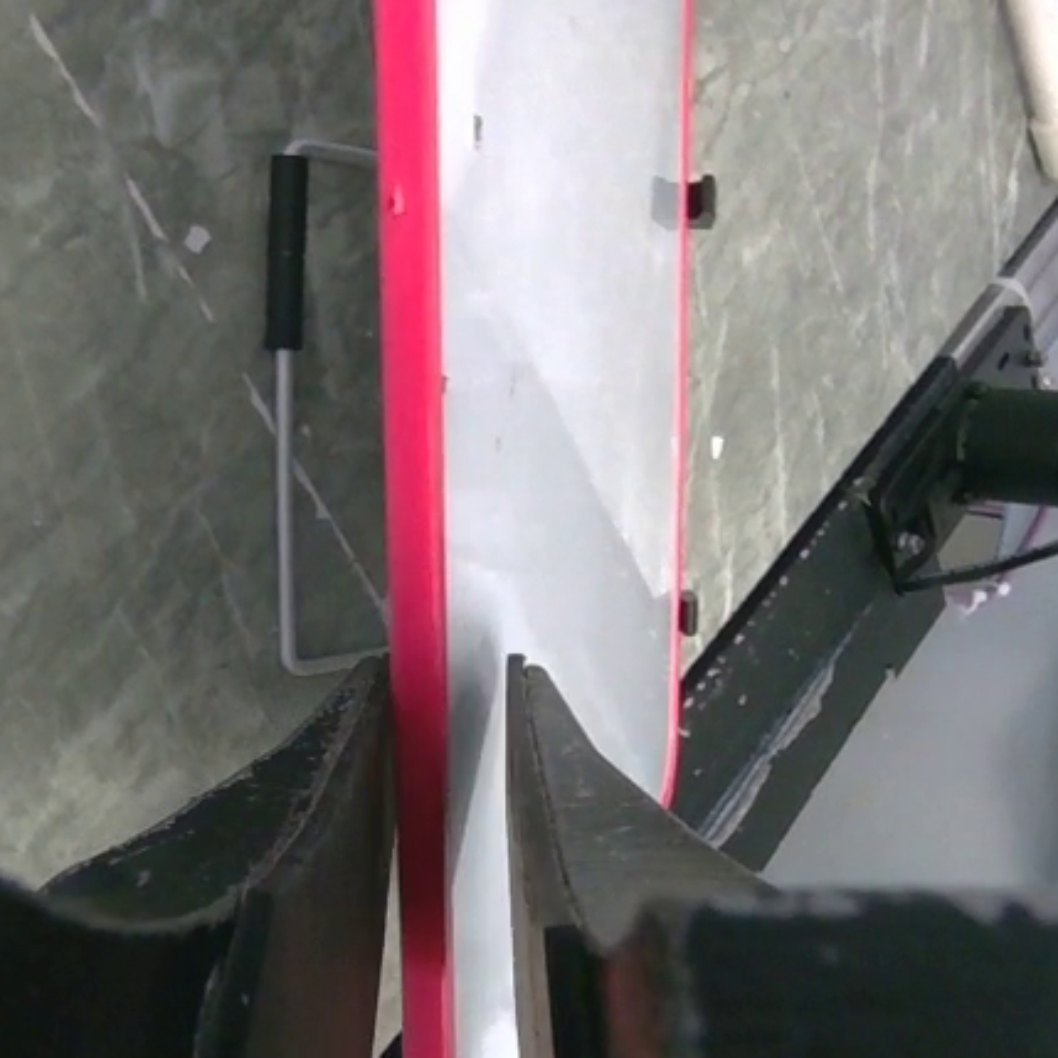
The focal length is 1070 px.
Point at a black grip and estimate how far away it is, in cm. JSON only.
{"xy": [287, 168], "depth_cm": 29.3}
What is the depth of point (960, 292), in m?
0.588
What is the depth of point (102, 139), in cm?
25.9
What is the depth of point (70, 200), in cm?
25.6
